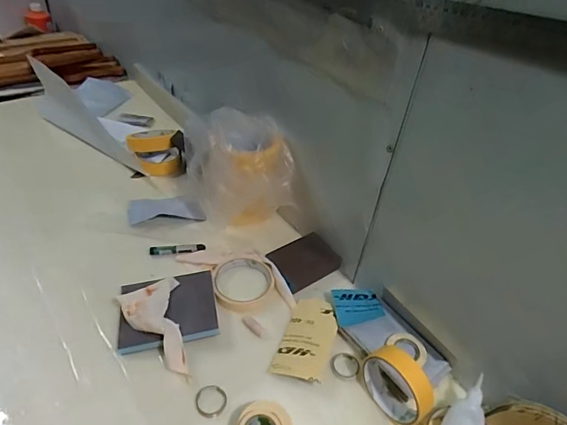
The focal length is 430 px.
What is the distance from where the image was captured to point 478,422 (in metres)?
0.465

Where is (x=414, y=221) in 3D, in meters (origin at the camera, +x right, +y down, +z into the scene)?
(0.179, 0.012, 0.580)

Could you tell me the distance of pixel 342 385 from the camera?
0.516 meters

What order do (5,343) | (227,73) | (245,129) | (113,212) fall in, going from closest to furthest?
1. (5,343)
2. (245,129)
3. (113,212)
4. (227,73)

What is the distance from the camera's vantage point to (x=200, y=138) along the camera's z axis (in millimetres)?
646

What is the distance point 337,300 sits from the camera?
597 mm

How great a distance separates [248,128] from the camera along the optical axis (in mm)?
672

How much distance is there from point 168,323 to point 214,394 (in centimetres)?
10.1

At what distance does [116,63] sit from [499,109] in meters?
1.041

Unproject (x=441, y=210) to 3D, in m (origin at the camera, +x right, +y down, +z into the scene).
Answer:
(0.210, -0.002, 0.562)

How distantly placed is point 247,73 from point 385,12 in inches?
46.07

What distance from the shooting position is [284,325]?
1.882ft

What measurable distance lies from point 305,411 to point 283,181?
33.0cm

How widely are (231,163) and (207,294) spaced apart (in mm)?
185

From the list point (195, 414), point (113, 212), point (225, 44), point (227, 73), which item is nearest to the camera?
point (195, 414)

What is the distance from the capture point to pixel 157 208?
723 mm

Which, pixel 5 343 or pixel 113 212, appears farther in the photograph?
pixel 113 212

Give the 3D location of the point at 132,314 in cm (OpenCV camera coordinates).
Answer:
(-18.7, 12.7, 53.8)

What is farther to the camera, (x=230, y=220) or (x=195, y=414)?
(x=230, y=220)

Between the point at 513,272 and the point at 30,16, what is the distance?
1786 mm

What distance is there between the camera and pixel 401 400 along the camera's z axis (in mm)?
507

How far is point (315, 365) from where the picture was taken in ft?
1.715

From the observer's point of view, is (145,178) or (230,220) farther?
(145,178)
